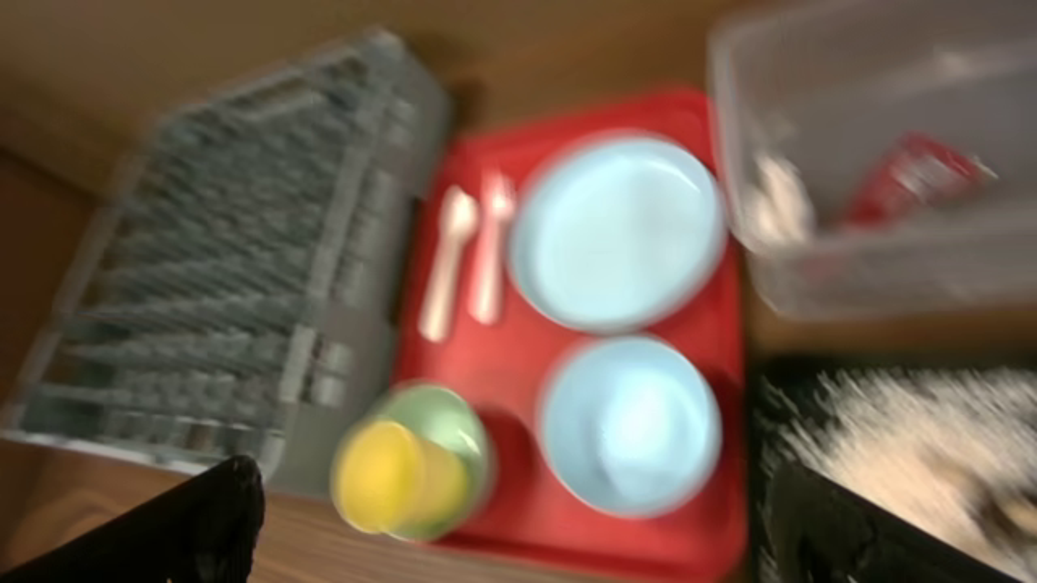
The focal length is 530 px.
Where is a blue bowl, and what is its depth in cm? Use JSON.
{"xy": [627, 407], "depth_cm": 39.7}
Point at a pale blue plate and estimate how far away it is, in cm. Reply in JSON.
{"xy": [618, 242], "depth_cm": 45.9}
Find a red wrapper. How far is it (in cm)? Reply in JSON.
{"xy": [924, 177], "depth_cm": 36.7}
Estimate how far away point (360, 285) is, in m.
0.502
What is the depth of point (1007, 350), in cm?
31.1
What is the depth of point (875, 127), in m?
0.399
